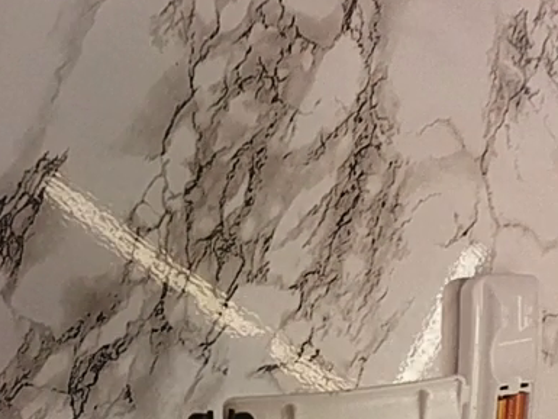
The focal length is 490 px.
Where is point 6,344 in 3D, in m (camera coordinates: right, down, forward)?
(-0.120, 0.063, 0.190)

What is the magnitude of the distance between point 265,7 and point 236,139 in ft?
0.260

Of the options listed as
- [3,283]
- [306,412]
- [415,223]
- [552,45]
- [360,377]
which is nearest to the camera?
[306,412]

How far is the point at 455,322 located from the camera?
0.774ft

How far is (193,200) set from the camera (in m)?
0.221

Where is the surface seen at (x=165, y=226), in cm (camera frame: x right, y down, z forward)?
(-5.1, 0.8, 21.6)

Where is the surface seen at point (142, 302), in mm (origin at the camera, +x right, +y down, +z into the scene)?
(-59, 41, 207)

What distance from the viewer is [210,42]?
0.784ft

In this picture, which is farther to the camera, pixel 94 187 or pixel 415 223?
pixel 415 223

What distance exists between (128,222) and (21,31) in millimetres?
120

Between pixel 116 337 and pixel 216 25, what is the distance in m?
0.163

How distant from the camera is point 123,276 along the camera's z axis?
0.208 metres

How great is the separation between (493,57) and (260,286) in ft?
0.655

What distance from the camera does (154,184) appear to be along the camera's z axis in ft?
0.717

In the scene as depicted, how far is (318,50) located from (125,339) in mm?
174

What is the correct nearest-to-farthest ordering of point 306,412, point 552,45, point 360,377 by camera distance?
point 306,412 < point 360,377 < point 552,45

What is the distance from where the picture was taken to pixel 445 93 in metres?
0.262

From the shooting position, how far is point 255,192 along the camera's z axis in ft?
0.748

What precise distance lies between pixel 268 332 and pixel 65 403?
0.317 feet

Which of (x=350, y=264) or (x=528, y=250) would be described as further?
(x=528, y=250)

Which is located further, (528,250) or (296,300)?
(528,250)

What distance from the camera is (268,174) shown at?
0.231 metres

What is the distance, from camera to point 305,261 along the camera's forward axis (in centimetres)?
22.6
